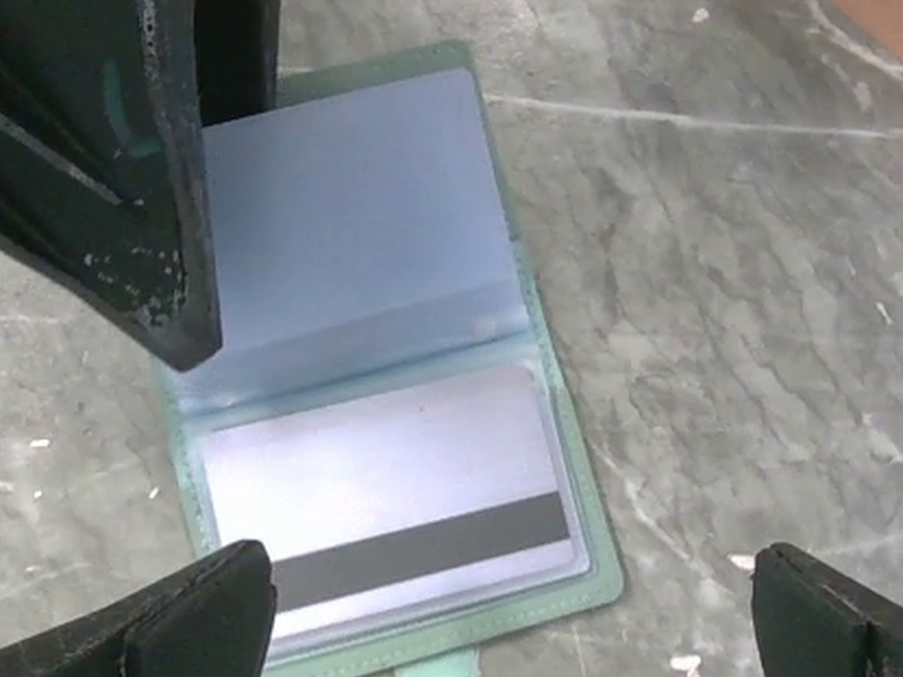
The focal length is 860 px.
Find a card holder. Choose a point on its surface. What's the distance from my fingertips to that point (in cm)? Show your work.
Where the fingertips would meet: pixel (525, 554), depth ~ 14.9 cm
Card holder: pixel (379, 425), depth ~ 22.1 cm
Forward = object depth - fingertip depth = 22.1 - 14.9 = 7.2 cm
Right of the fingertips ~ -3.9 cm
Down from the fingertips ~ -2.5 cm
Distance = sqrt(forward**2 + right**2 + down**2) = sqrt(7.2**2 + (-3.9)**2 + (-2.5)**2) = 8.6 cm
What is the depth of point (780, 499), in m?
0.239
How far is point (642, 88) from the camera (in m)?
0.249
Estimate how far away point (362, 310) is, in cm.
22.3
